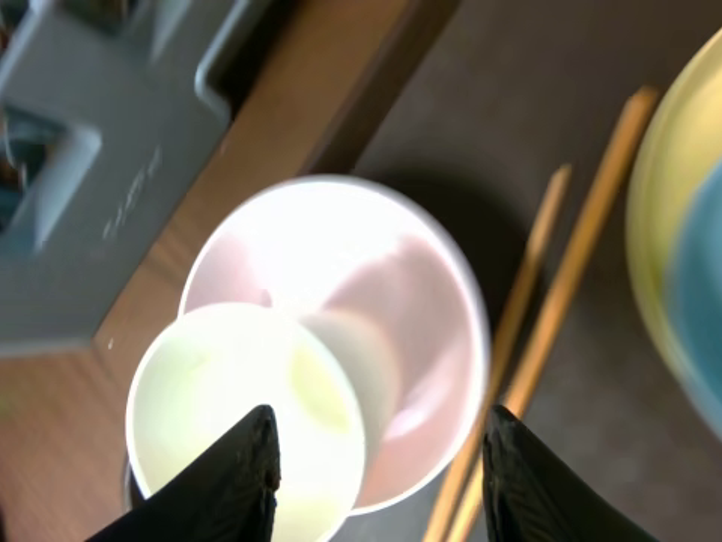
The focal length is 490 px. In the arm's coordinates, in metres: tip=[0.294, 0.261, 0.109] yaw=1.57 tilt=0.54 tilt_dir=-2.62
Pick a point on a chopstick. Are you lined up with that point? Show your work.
Chopstick: pixel (630, 125)
Where the gripper would land: (439, 377)
Gap right in the picture ≈ 0.069 m
Gap up in the picture ≈ 0.094 m
Picture right, in the arm's axes = (cos(yaw), sin(yaw)) = (cos(1.57), sin(1.57)) = (0.001, 1.000)
Picture up, in the arm's axes = (-sin(yaw), cos(yaw)) = (-1.000, 0.001)
Move = gap right · picture right + gap up · picture up = 0.069 · (0.001, 1.000) + 0.094 · (-1.000, 0.001) = (-0.094, 0.069) m
Goal = tip + move = (0.294, 0.261) + (-0.094, 0.069) = (0.200, 0.330) m
Distance to move = √((-0.094)² + 0.069²) = 0.117 m
Lined up (within 0.02 m)? 0.117 ≥ 0.02, so no
